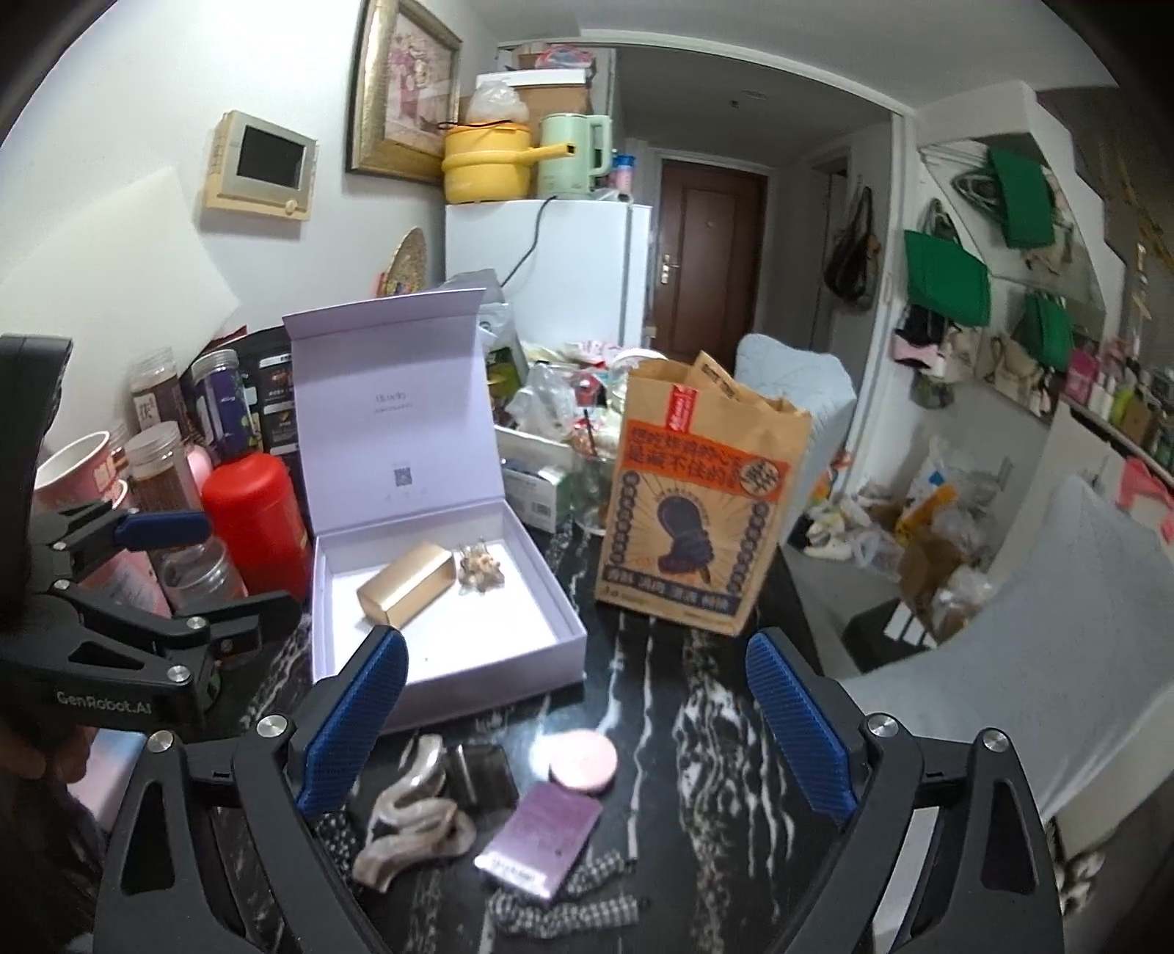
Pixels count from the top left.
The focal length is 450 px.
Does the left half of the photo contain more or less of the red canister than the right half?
More.
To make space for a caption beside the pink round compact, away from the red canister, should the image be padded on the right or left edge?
Right.
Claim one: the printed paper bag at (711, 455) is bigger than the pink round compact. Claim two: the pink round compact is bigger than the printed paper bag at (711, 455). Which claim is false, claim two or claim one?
Claim two.
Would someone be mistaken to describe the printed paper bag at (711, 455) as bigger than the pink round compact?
No.
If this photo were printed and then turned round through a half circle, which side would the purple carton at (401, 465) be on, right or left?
Right.
